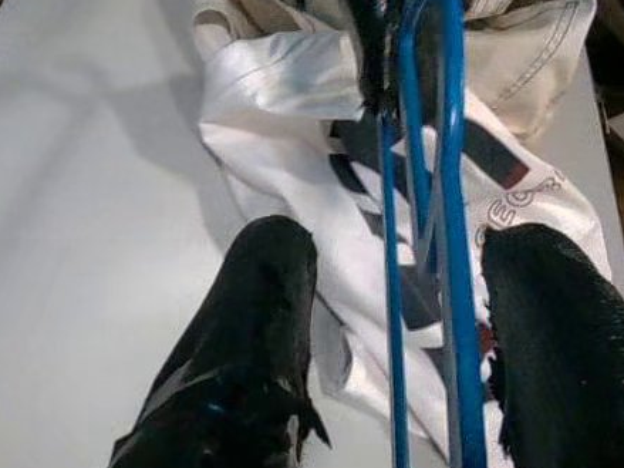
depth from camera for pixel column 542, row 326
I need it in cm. 7.1
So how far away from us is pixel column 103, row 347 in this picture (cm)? 27.0
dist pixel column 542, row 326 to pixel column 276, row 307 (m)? 0.034
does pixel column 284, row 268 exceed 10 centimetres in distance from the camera No.
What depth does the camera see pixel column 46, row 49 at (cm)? 30.2
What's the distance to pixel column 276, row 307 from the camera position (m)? 0.077
